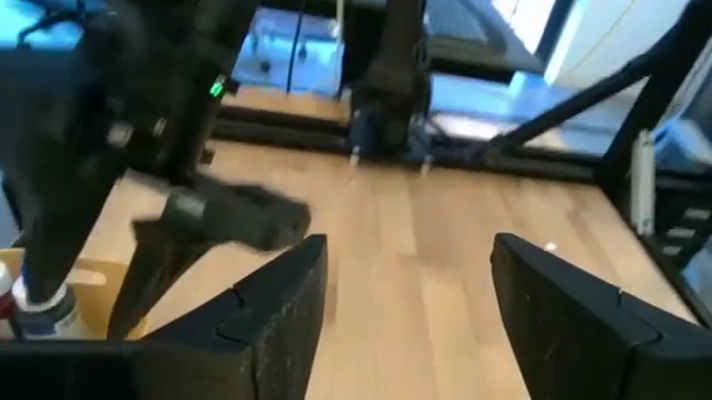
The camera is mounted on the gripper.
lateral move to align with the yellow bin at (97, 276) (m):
0.229 left
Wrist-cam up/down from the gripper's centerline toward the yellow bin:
down
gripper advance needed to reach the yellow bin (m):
0.202
